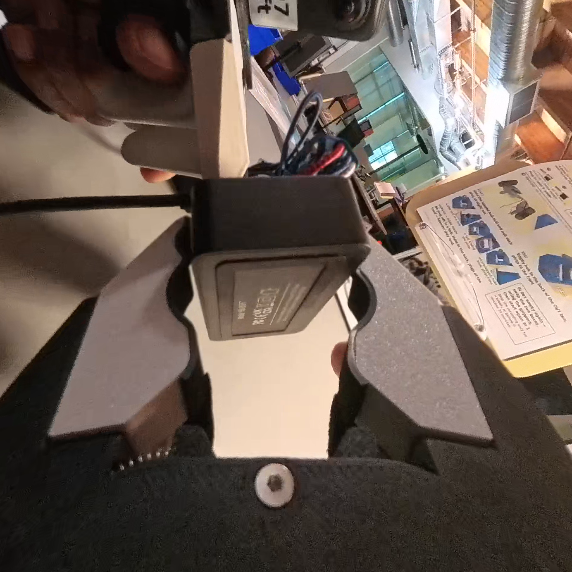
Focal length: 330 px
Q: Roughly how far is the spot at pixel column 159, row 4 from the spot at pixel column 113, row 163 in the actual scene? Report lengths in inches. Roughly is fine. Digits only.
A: 4
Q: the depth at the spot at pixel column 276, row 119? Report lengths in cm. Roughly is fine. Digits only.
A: 71
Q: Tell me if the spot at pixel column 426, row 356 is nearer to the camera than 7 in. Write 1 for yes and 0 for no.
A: 1
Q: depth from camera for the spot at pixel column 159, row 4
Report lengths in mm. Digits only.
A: 112
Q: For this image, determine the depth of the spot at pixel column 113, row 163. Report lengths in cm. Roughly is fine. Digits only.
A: 20
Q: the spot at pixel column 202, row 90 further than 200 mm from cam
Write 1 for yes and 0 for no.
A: 0
